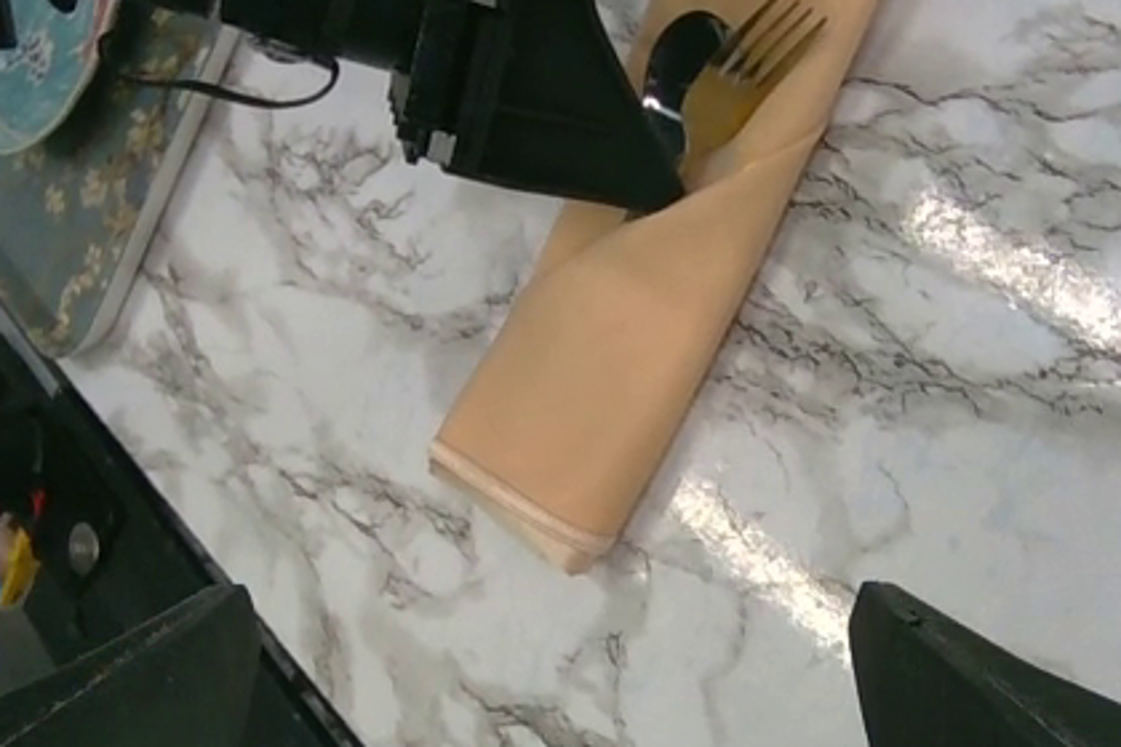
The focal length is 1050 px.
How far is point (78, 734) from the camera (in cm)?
9.8
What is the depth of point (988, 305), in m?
0.33
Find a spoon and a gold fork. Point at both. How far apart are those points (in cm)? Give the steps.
Spoon: at (687, 41), depth ≈ 36.4 cm
Gold fork: at (764, 46), depth ≈ 35.3 cm
Offset across the image ≈ 2.6 cm
Depth offset = 36.4 − 35.3 = 1.1 cm
Distance = √(offset across the image² + depth offset²) = √(2.6² + 1.1²) = 2.8 cm
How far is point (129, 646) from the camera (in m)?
0.12
